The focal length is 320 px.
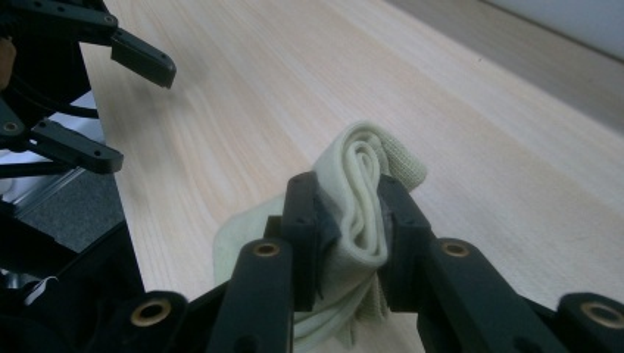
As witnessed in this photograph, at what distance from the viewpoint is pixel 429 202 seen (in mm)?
148

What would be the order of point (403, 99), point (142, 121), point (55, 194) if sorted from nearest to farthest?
point (403, 99)
point (142, 121)
point (55, 194)

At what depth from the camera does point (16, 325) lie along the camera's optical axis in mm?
239

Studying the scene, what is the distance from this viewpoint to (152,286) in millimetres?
173

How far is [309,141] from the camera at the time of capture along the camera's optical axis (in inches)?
7.20

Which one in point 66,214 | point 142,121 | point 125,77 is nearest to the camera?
point 142,121

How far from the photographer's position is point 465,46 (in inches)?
7.06

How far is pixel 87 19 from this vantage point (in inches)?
7.48

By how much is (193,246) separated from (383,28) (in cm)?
17.6

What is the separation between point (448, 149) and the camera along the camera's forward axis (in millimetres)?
156

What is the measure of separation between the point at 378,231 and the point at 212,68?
206mm

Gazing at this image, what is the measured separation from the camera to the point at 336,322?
0.301 feet

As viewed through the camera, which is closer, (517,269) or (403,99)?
(517,269)

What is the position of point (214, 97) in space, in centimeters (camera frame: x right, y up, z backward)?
(-6.8, 5.5, -22.4)

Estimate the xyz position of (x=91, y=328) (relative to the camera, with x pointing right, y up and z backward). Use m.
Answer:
(-0.169, -0.118, -0.245)

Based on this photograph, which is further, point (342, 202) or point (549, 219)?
point (549, 219)

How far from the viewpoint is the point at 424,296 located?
0.069m

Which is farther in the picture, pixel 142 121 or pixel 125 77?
pixel 125 77

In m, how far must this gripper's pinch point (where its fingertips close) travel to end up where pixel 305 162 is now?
0.068

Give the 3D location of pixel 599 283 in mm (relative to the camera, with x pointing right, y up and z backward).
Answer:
(105, -39, -116)

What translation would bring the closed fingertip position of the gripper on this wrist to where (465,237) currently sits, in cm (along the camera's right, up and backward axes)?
(5.7, -2.0, -2.4)

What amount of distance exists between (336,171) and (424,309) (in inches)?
1.62

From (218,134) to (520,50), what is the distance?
18.0cm

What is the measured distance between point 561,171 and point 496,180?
25 mm

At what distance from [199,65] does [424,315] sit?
23.9cm

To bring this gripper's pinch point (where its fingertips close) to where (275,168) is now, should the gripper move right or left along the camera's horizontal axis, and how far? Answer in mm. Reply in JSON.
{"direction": "left", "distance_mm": 29}

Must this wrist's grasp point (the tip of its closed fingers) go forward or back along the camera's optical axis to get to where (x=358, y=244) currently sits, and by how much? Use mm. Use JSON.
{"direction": "back", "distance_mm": 32}
